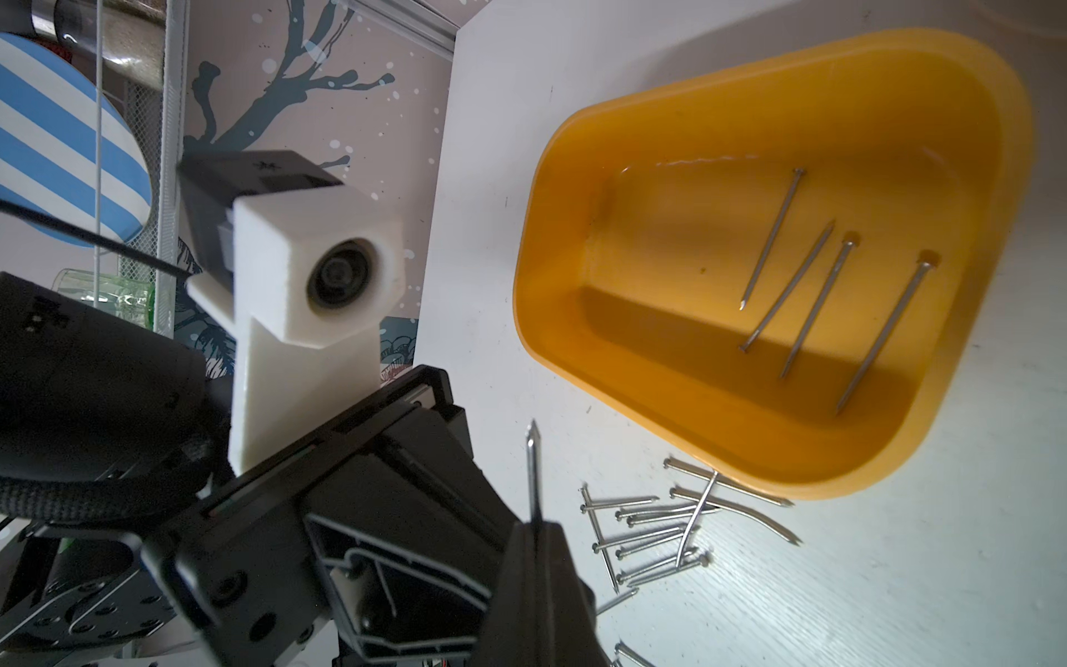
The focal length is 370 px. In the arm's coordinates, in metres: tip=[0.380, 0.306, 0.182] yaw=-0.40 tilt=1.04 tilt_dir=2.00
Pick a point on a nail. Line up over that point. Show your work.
Nail: pixel (820, 242)
Spot straight below the gripper: (536, 543)
Offset right in the image ≈ 0.026 m
Offset up in the image ≈ 0.109 m
Image right, in the arm's axes = (cos(yaw), sin(yaw)) = (cos(-0.40), sin(-0.40)) = (0.921, -0.389)
Image up, in the arm's axes = (-sin(yaw), cos(yaw)) = (0.389, 0.921)
Move = offset right × image right + offset up × image up = 0.026 × (0.921, -0.389) + 0.109 × (0.389, 0.921) = (0.066, 0.090) m
New position = tip + move = (0.380, 0.306) + (0.066, 0.090) = (0.446, 0.396) m
Length of the move = √(0.066² + 0.090²) = 0.112 m
Lined up before the move (within 0.02 m)? 0.112 ≥ 0.02, so no
